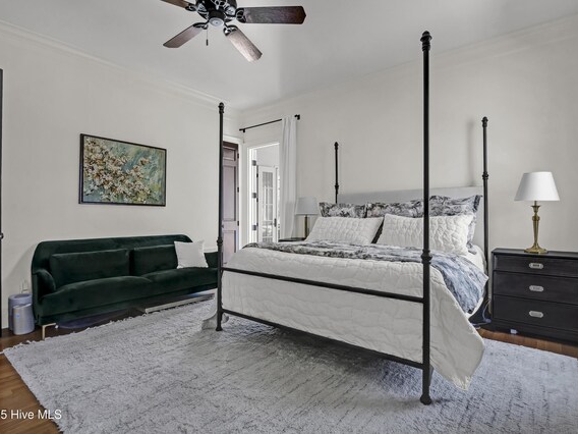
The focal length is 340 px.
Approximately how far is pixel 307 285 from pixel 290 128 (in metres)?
3.41

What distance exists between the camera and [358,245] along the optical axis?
10.2ft

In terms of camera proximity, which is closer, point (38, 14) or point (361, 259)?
point (361, 259)

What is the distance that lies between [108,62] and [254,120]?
7.95ft

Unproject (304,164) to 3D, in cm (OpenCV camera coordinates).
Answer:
(25, -81, 517)

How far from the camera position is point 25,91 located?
3471 mm

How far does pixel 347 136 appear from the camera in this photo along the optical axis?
184 inches

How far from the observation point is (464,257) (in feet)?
9.15

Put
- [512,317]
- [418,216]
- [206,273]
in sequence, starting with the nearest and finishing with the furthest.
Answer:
[512,317] → [418,216] → [206,273]

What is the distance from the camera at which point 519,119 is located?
3.32 meters

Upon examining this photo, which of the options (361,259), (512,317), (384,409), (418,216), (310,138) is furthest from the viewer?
(310,138)

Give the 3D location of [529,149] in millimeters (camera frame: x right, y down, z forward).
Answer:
(2371, -666, 3259)

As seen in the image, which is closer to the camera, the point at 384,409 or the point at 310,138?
the point at 384,409

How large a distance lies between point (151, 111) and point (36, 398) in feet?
11.9

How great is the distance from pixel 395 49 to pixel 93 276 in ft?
13.4

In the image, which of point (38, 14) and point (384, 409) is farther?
point (38, 14)

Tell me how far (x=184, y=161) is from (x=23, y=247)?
2.25m

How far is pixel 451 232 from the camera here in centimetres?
296

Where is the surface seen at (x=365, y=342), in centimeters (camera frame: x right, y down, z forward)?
(49, 79, 211)

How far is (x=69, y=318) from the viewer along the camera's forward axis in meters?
3.10

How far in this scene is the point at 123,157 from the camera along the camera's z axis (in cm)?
428

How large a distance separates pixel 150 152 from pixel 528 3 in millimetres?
4398

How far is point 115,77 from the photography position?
4.20 metres
